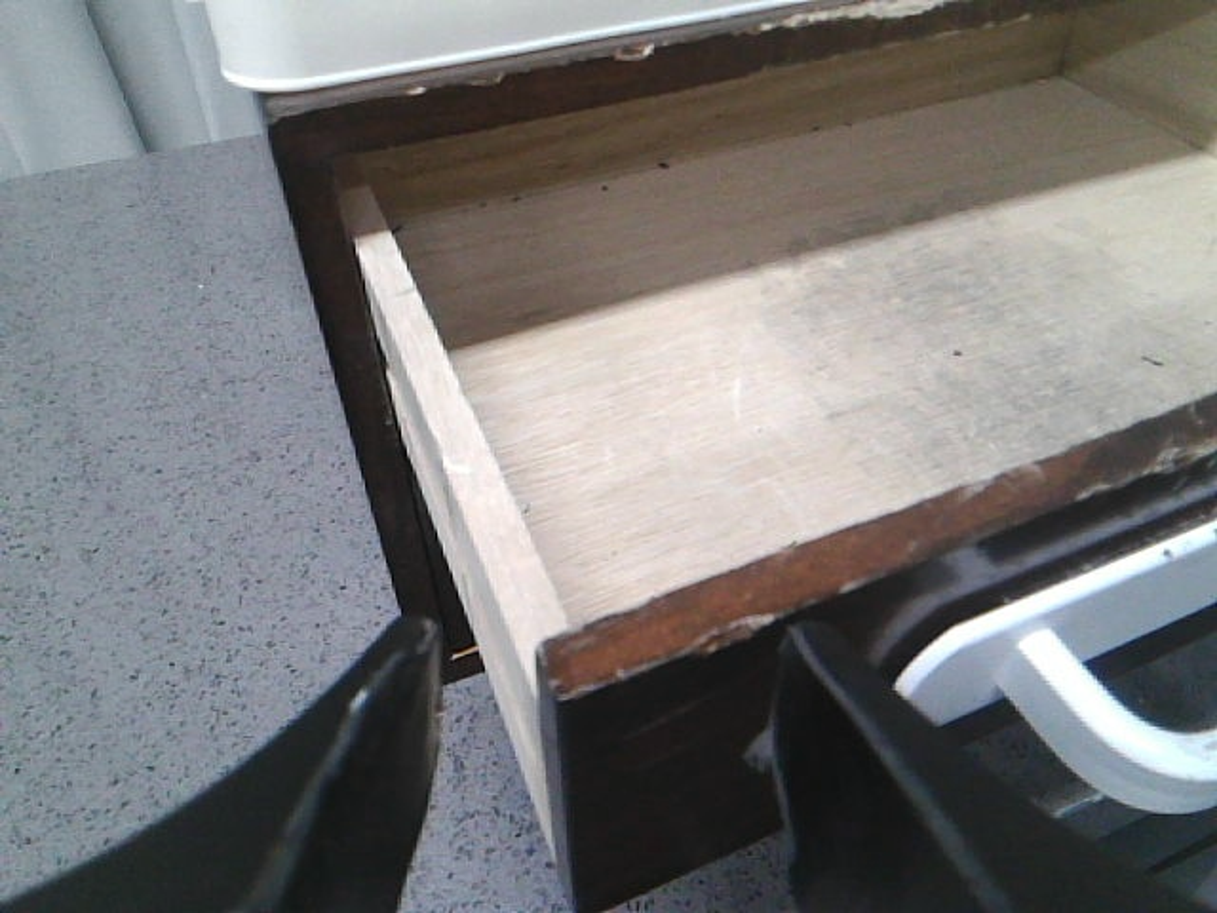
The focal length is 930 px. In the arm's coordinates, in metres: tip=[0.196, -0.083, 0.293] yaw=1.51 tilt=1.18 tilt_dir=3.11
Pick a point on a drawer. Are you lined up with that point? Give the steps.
Drawer: at (742, 347)
Going straight down, the gripper lands at: (606, 684)
Offset right in the picture ~ 0.036 m
Offset up in the picture ~ 0.149 m
Picture right, in the arm's axes = (cos(yaw), sin(yaw)) = (cos(1.51), sin(1.51)) = (0.061, 0.998)
Picture up, in the arm's axes = (-sin(yaw), cos(yaw)) = (-0.998, 0.061)
Move = offset right * picture right + offset up * picture up = 0.036 * (0.061, 0.998) + 0.149 * (-0.998, 0.061) = (-0.147, 0.045) m
Target = tip + move = (0.196, -0.083) + (-0.147, 0.045) = (0.049, -0.038) m
Length of the move = sqrt((-0.147)**2 + 0.045**2) = 0.154 m
Lined up (within 0.02 m)? 0.154 >= 0.02, so no
